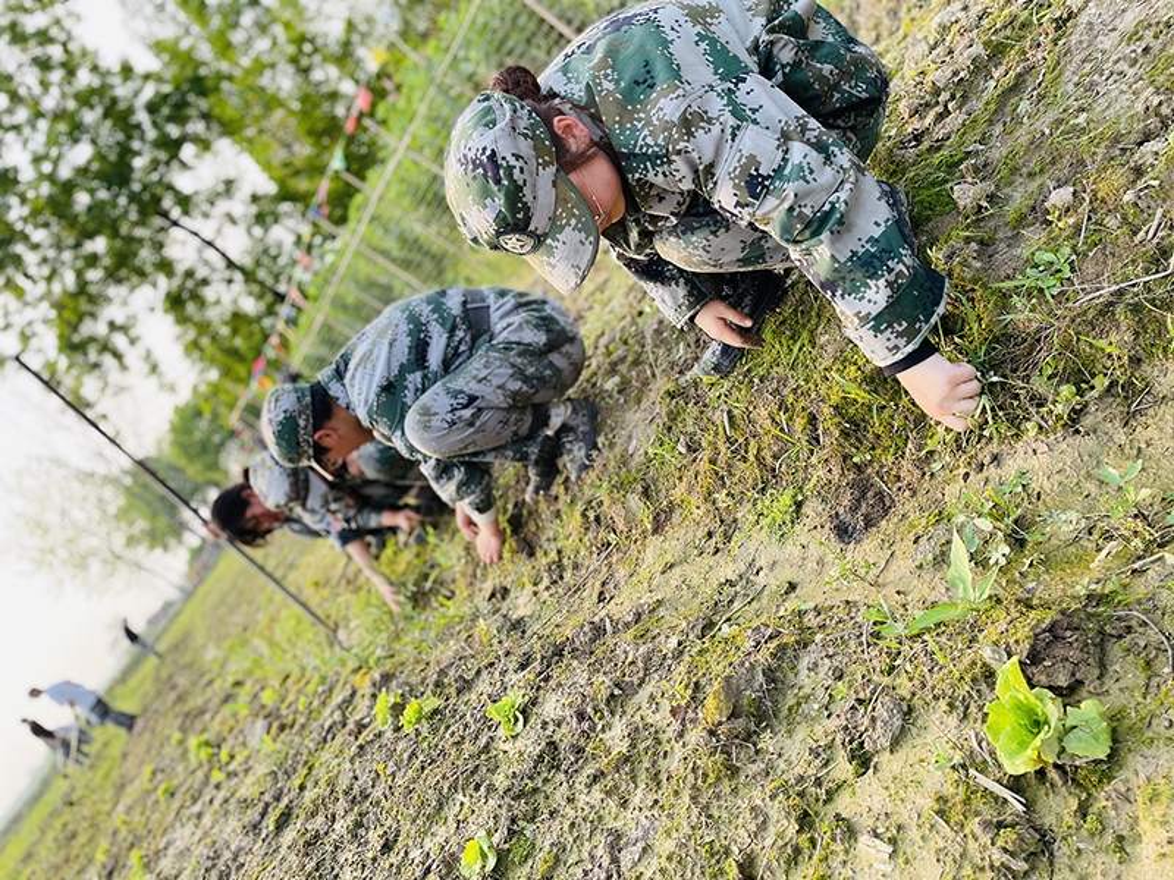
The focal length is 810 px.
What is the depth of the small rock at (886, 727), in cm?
157.5
